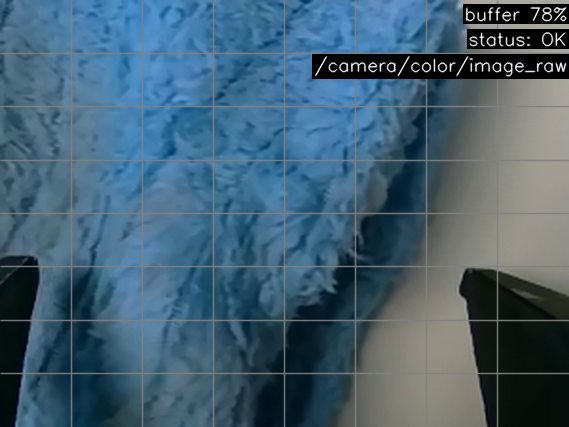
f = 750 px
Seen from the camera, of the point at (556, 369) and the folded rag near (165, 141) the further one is the folded rag near (165, 141).
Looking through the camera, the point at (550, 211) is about 14 cm away.
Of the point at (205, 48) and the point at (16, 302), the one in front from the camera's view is the point at (16, 302).
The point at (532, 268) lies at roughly 14 cm from the camera.
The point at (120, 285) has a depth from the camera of 12 cm.
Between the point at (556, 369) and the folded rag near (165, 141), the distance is 7 cm.
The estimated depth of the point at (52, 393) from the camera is 12 cm.
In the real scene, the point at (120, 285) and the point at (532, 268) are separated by 7 cm, point to point.
